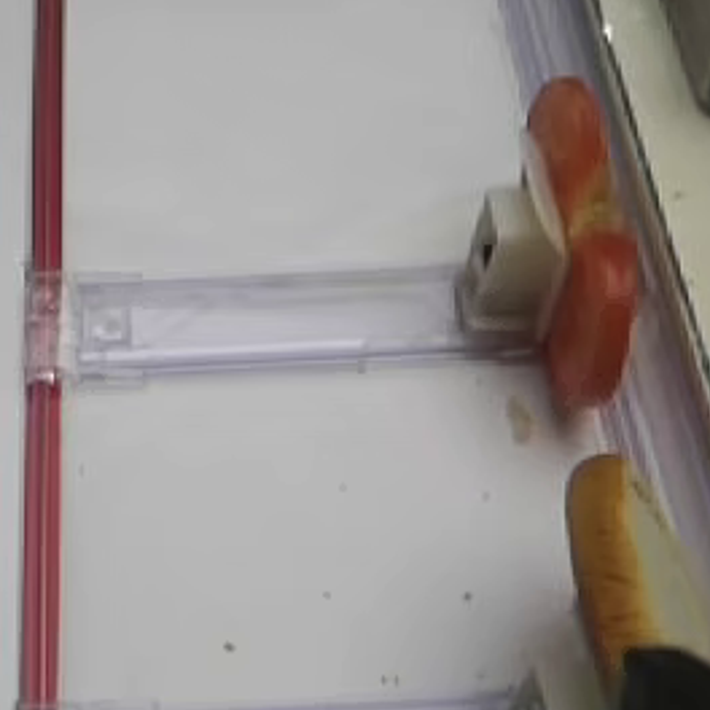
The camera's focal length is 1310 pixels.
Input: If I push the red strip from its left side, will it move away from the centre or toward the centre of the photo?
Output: Toward the centre.
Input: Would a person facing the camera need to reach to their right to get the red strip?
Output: Yes.
